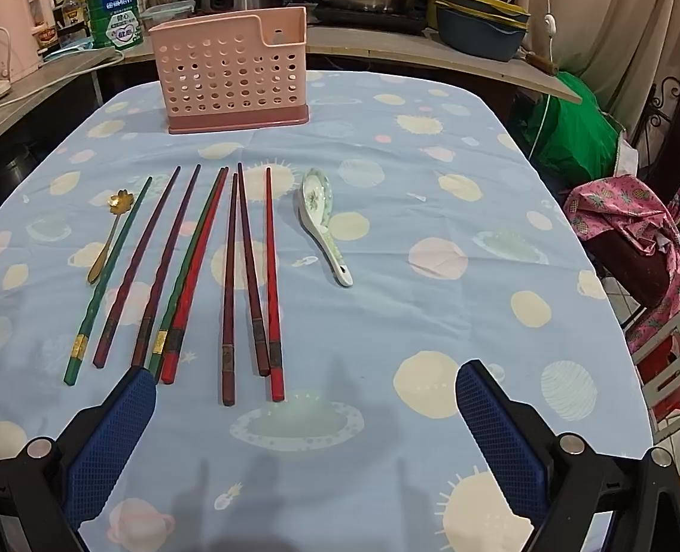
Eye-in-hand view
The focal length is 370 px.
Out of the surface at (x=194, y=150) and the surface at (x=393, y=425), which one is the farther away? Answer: The surface at (x=194, y=150), it's more distant.
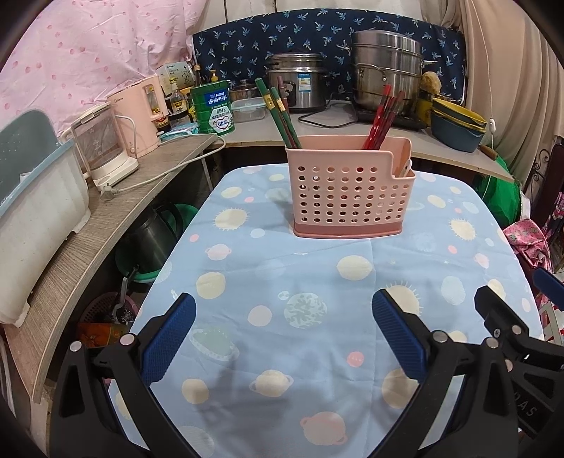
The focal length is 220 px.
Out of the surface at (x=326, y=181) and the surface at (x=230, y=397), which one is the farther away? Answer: The surface at (x=326, y=181), it's more distant.
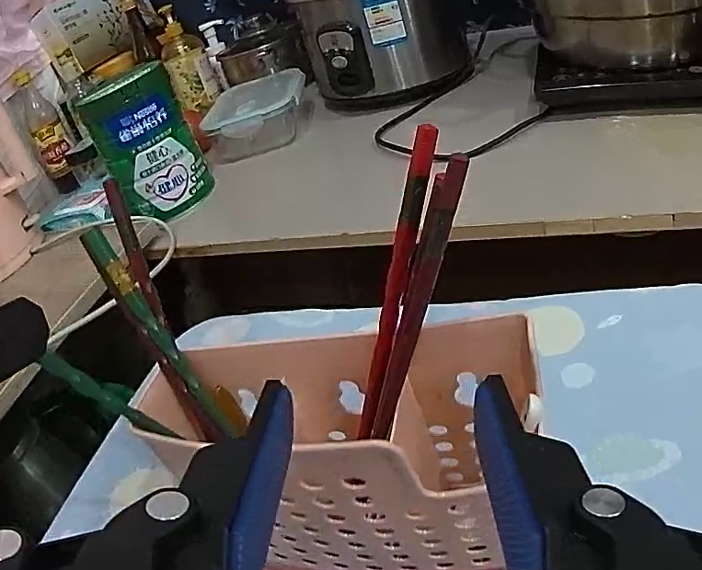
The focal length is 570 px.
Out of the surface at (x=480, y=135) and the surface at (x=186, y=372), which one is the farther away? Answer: The surface at (x=480, y=135), it's more distant.
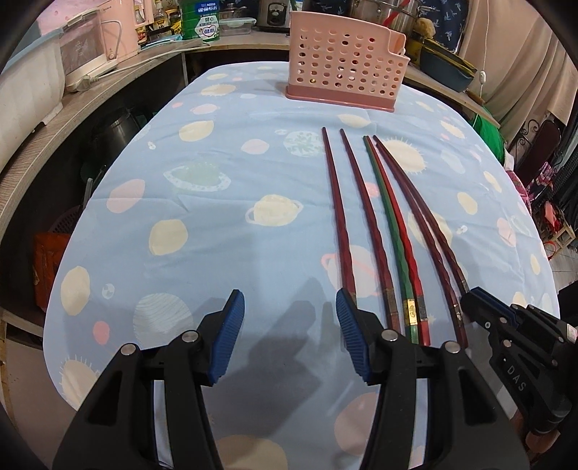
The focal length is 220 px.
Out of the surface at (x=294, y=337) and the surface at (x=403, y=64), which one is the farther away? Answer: The surface at (x=403, y=64), it's more distant.
